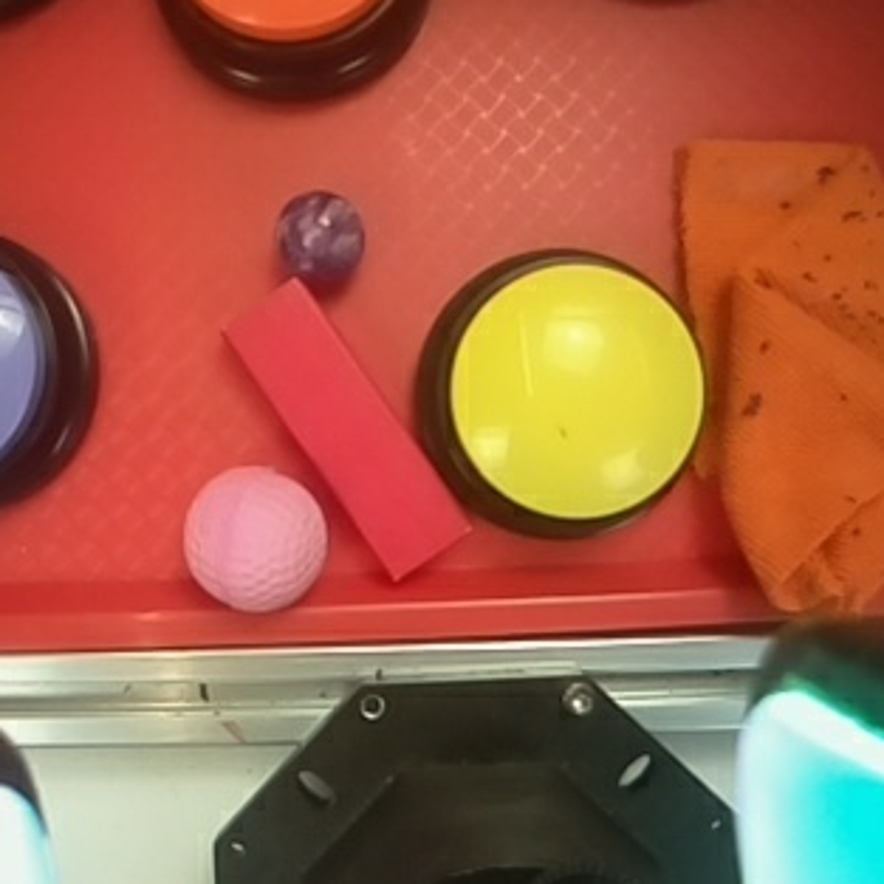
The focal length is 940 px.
Query: Give the pixel coordinates of the pink ball. Answer "null" if you can't see it.
Result: (252, 538)
Query: Locate a yellow button and estimate the distance from the camera (meters). Answer "null" if you can't see it.
Result: (574, 393), 0.257 m
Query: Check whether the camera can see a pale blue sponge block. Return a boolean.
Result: False
Query: Is a red block visible? Return a boolean.
Result: True
Query: Give a pixel on a red tray, and its distance along the optical axis in meters. Answer "null" if you can't see it.
Result: (586, 173), 0.292 m
